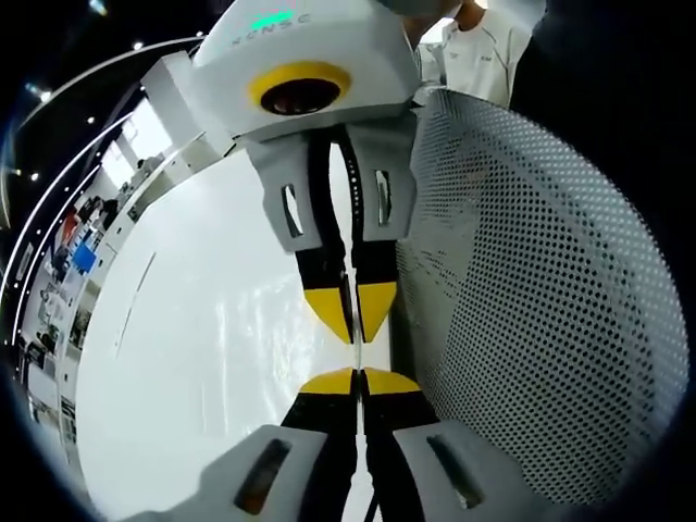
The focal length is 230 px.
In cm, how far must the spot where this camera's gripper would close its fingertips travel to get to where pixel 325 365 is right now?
8.1

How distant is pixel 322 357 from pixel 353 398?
12.4 cm

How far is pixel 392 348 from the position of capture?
18.7 centimetres

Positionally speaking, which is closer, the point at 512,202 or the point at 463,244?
the point at 512,202

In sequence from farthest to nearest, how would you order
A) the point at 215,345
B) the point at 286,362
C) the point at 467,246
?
1. the point at 215,345
2. the point at 286,362
3. the point at 467,246

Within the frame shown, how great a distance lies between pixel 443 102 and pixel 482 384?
0.20 meters

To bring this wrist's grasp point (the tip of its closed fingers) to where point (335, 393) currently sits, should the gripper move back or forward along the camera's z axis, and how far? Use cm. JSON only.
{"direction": "back", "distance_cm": 4.5}

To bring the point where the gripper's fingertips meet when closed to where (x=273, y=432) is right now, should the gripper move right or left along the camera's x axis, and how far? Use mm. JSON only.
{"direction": "left", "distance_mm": 22}

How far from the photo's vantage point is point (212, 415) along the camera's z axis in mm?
175

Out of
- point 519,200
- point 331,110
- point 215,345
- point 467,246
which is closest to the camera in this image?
point 331,110

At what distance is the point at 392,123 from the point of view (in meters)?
0.09

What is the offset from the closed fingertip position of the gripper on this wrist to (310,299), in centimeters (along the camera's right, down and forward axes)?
(-2.3, -2.9, 0.6)

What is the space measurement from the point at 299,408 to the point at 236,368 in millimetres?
186

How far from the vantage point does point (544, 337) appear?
7.7 cm

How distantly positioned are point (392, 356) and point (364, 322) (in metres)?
0.07

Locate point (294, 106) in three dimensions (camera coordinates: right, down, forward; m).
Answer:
(-0.017, -0.044, 0.053)

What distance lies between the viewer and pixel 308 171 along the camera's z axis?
10.2 cm

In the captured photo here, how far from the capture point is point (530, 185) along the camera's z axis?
88 millimetres

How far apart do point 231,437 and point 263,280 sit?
0.637ft

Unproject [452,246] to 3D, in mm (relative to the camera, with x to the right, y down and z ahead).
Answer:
(69, -11, 150)

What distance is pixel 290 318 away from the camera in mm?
229

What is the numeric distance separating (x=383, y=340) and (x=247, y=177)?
0.50 metres

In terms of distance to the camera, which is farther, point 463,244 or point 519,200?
point 463,244

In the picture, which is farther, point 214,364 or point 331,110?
point 214,364

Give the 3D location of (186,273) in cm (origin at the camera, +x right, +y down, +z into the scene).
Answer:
(-30.5, 2.0, 33.7)

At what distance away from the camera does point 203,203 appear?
0.50 meters

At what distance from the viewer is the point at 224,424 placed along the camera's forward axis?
0.17 metres
